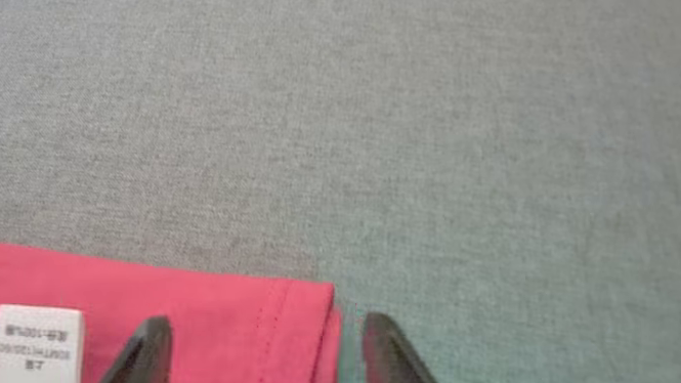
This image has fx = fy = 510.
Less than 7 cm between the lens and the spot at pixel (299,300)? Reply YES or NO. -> NO.
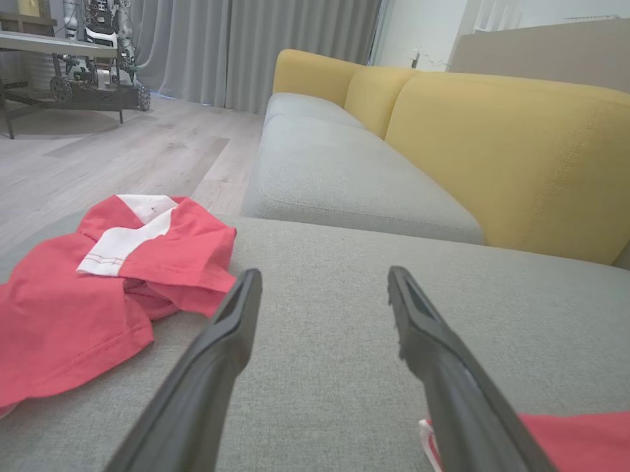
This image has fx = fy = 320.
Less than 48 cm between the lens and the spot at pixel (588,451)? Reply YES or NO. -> YES.
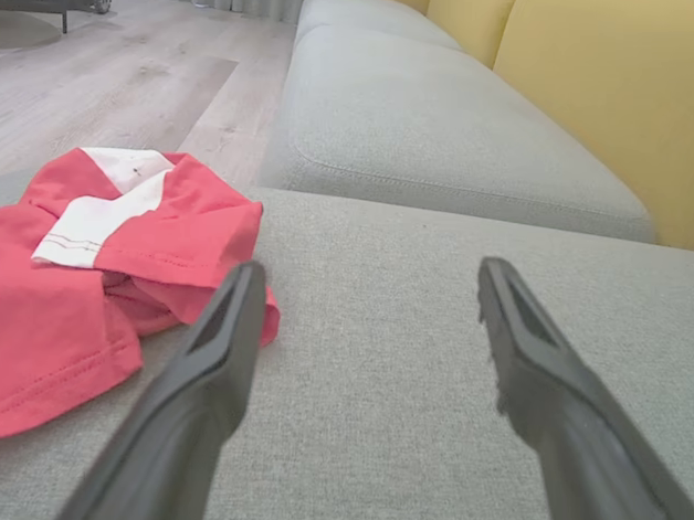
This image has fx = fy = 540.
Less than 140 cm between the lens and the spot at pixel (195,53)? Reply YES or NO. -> NO.
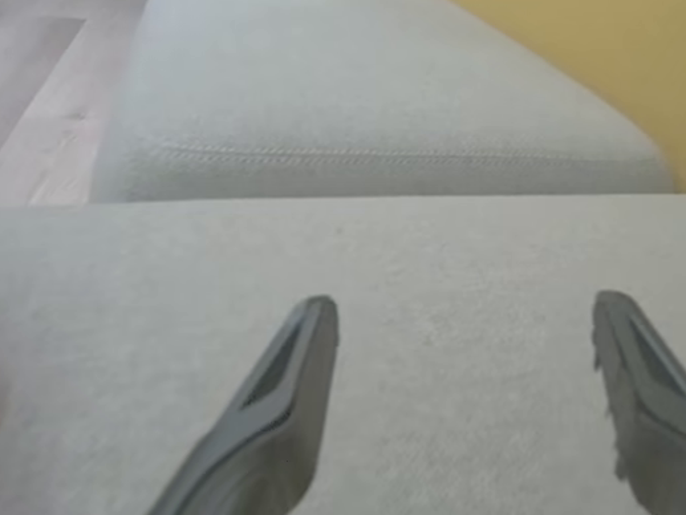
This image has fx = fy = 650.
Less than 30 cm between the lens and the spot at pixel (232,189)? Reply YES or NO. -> NO.
